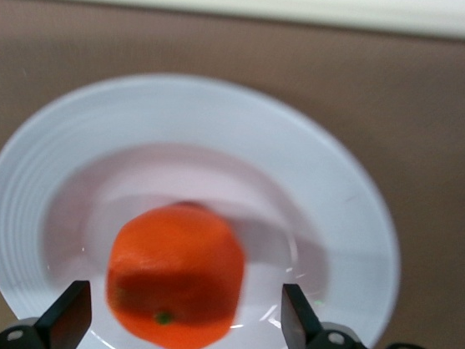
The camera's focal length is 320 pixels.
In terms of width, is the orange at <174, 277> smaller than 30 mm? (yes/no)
no
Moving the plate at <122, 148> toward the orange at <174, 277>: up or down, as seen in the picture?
down
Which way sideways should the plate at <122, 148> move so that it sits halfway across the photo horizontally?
right
